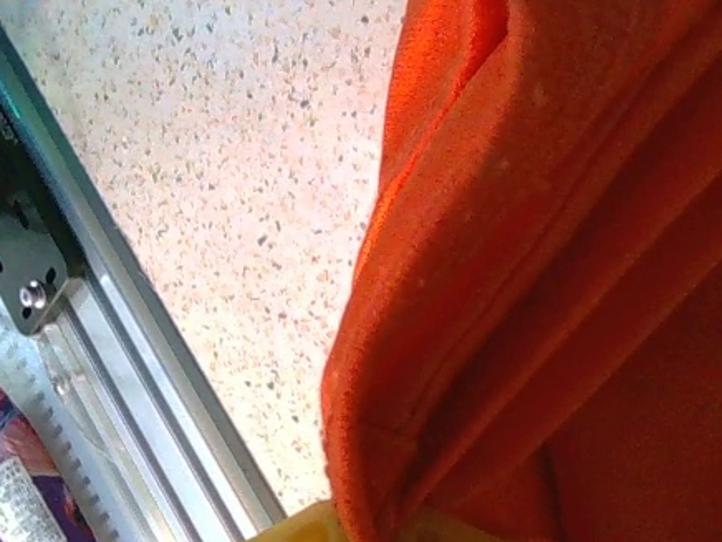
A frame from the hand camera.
For the spot at pixel x=327, y=241 and the spot at pixel x=115, y=519, which is farther from the camera? Tell me briefly. The spot at pixel x=115, y=519 sits farther back.
I'm trying to tell which is farther from the camera, the spot at pixel x=88, y=140 or the spot at pixel x=227, y=57. Tell me briefly. The spot at pixel x=88, y=140 is further.
For this image, is the spot at pixel x=151, y=222 less than 14cm away from the camera? Write 1 for yes and 0 for no. 0
What distance separates the spot at pixel x=252, y=257 from the camera? Tell me briefly. Somewhere near 25.2cm.
How far away from the viewer does the spot at pixel x=292, y=410 sit? Tell me briefly. Somewhere near 25.4cm.
How far is the spot at pixel x=151, y=222 away from the spot at pixel x=227, y=57? Tell me briefly. That's roughly 8.2cm.
